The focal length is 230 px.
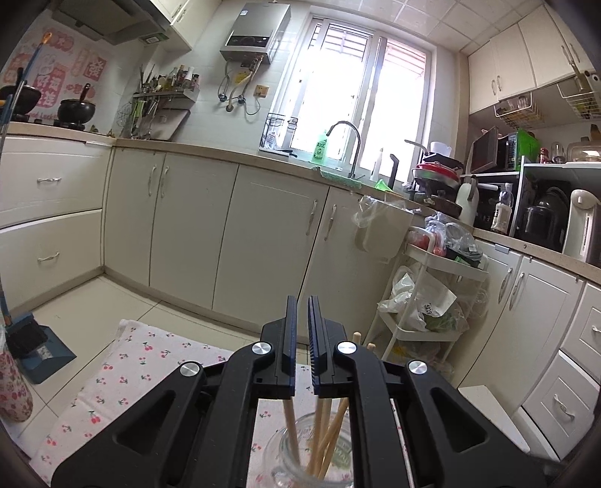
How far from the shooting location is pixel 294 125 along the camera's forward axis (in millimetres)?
1408

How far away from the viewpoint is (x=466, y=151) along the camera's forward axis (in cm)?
124.5

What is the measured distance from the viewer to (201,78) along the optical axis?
1.24 m

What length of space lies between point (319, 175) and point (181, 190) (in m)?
0.59

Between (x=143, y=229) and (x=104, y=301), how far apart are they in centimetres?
43.3

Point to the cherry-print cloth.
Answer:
[124,379]

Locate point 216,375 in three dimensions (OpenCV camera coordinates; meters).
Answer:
(-0.031, 0.049, 0.073)

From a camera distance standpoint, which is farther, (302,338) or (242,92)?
(242,92)

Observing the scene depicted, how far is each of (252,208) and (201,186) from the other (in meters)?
0.25

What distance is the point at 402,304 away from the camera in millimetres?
729

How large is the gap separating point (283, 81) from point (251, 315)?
1.49m

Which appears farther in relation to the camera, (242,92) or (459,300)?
(242,92)

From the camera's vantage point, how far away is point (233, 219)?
3.018 ft

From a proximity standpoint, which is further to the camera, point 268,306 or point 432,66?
point 432,66

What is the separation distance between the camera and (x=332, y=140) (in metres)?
1.45

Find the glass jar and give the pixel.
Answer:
(313, 455)

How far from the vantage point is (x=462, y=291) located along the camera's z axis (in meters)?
0.76

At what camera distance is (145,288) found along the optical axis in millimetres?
1007

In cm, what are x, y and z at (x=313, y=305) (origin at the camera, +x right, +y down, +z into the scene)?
(0.8, 3.1, 11.5)
